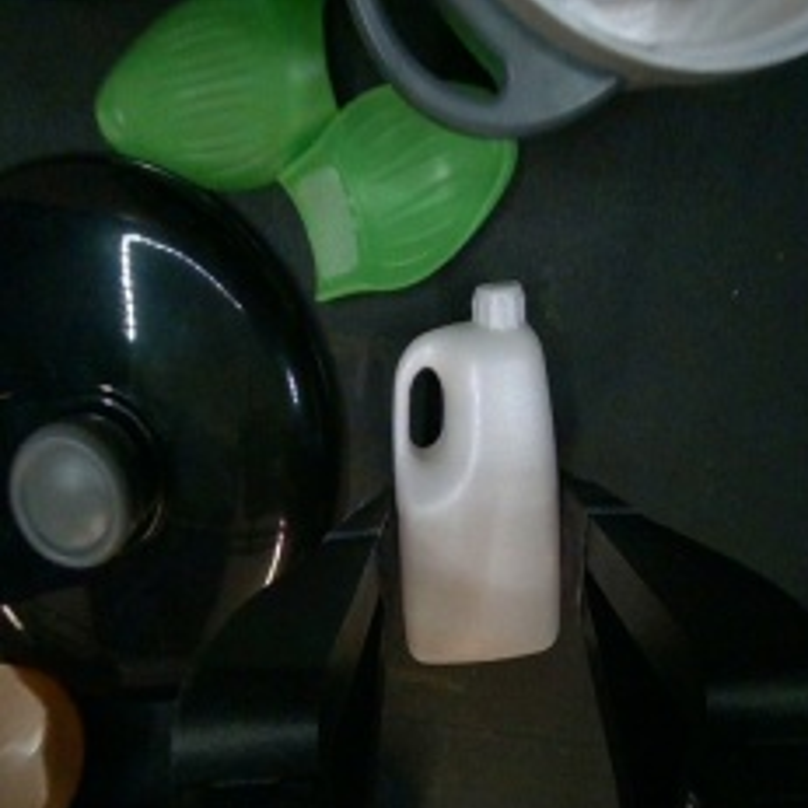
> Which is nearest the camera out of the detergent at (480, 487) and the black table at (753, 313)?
The detergent.
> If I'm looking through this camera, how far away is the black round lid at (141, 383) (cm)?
13.5 cm.
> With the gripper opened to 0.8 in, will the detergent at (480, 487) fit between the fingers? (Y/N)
N.
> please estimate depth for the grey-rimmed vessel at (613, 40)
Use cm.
8.6 cm.
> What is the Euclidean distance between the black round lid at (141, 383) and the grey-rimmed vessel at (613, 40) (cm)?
11.9 cm.
